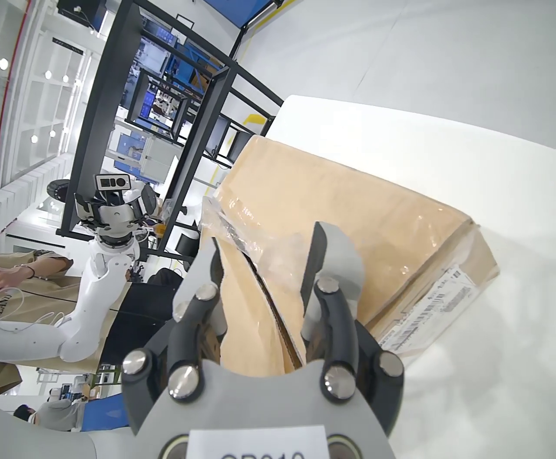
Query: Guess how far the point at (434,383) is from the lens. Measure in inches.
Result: ~8.2 inches
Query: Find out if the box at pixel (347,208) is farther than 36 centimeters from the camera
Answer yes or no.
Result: no
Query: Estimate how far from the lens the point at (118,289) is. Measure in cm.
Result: ~52.8 centimeters
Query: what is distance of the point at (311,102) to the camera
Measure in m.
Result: ~0.533 meters
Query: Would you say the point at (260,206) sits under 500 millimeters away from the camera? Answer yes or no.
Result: yes
